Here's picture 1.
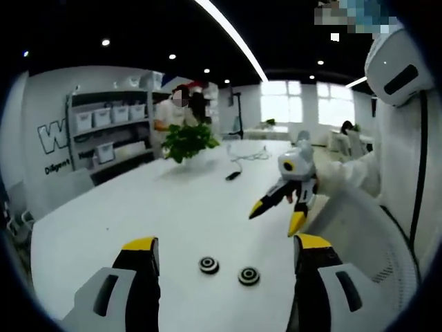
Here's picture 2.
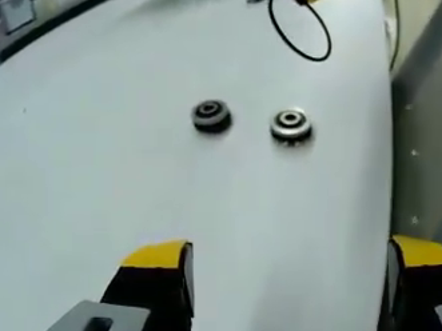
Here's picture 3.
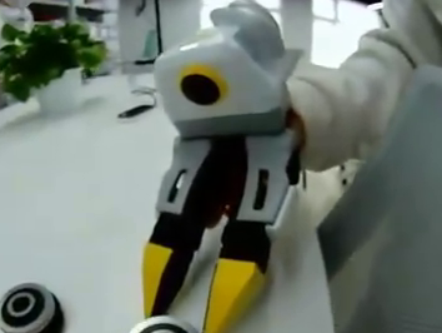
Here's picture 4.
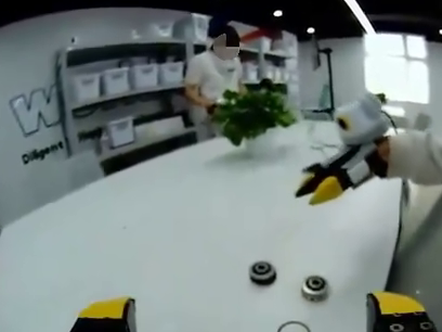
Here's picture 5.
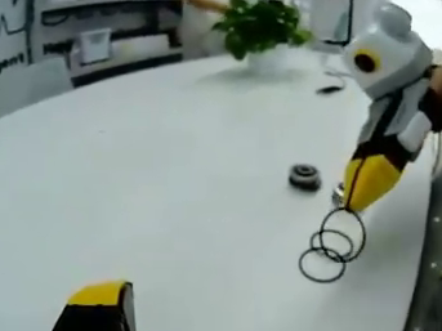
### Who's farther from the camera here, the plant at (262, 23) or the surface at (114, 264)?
The plant at (262, 23).

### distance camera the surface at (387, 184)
Around 0.2 meters.

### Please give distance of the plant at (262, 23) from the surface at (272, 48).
Around 0.1 meters.

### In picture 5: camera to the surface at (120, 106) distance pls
Around 0.7 meters.

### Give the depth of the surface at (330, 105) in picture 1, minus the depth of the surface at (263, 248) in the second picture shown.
3.8 meters.

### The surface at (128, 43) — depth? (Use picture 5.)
Around 2.3 meters.

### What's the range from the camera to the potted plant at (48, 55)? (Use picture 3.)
Around 0.6 meters.

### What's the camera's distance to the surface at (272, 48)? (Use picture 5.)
Around 0.9 meters.

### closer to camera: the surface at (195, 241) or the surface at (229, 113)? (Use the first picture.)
The surface at (195, 241).

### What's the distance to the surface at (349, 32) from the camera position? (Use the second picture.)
Around 0.4 meters.

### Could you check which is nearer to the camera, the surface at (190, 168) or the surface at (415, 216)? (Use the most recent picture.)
The surface at (415, 216).

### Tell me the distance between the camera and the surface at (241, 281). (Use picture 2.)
Around 0.2 meters.

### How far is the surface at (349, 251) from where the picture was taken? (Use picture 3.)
Around 0.2 meters.

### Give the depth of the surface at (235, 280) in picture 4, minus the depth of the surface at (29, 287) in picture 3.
0.2 meters.

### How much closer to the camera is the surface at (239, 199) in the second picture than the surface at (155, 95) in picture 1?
2.1 meters.

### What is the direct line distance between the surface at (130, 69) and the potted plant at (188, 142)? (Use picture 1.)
Around 2.9 meters.

